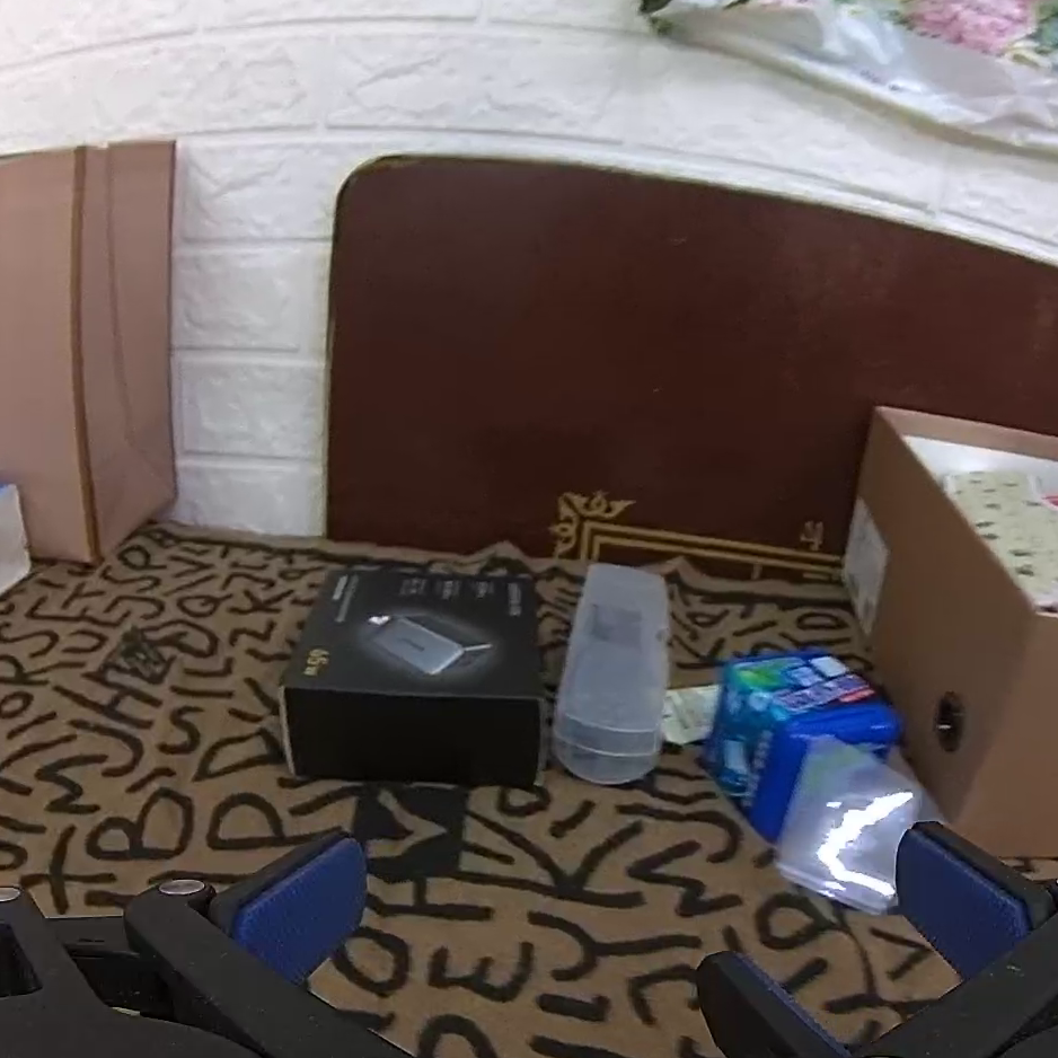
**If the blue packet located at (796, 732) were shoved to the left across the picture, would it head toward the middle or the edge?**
the middle

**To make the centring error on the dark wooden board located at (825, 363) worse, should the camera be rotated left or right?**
left

